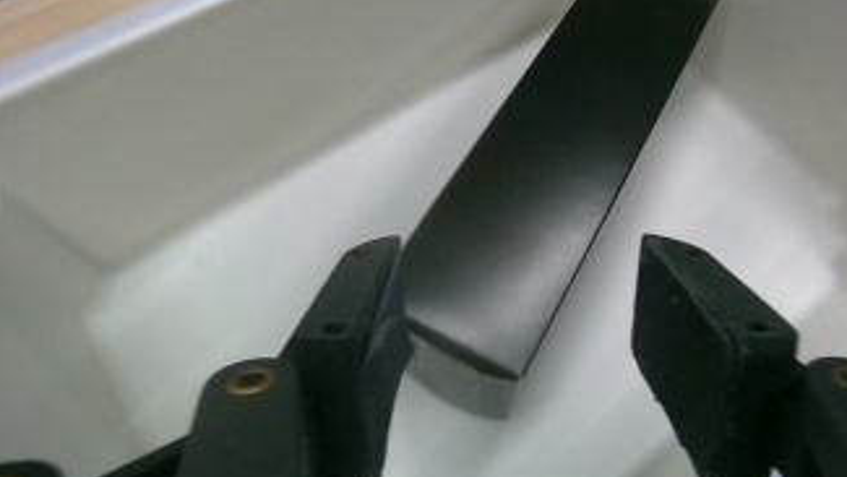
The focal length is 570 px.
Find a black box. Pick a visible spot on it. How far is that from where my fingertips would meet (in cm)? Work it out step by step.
Where the fingertips would meet: pixel (515, 282), depth ≈ 11.4 cm
Black box: pixel (559, 178), depth ≈ 17.9 cm
Ahead = object depth − fingertip depth = 17.9 − 11.4 = 6.5 cm
Right of the fingertips ≈ 1.9 cm
Down from the fingertips ≈ -2.9 cm
Total distance = √(ahead² + right² + down²) = √(6.5² + 1.9² + (-2.9)²) = 7.4 cm
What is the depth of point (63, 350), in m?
0.18
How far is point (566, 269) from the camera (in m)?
0.17
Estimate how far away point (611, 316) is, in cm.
21.8
